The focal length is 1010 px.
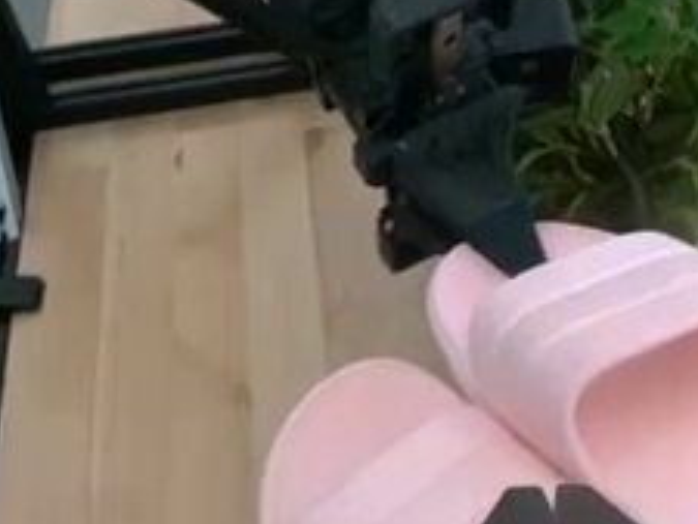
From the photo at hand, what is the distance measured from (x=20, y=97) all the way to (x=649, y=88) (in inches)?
18.30

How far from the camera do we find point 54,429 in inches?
23.97

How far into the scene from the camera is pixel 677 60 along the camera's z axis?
0.54 metres

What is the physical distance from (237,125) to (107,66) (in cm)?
12.4

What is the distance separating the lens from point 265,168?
0.73m

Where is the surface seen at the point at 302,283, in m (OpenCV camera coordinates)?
(-0.028, 0.015, 0.654)

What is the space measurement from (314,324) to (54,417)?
16.4 centimetres

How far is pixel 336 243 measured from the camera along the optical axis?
67.4cm

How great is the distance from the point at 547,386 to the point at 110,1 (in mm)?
697

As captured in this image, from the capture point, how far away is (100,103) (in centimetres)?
79.1

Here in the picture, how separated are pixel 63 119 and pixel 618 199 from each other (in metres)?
0.44

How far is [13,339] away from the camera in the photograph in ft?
2.17

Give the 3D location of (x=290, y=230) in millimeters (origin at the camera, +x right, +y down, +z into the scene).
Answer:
(-37, -20, 688)

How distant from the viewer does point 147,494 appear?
0.57 metres

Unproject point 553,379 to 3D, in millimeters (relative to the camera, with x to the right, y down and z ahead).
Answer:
(60, 34, 284)

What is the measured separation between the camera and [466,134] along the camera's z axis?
0.39 meters

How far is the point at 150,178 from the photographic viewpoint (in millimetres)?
744

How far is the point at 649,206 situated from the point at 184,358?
0.967 feet
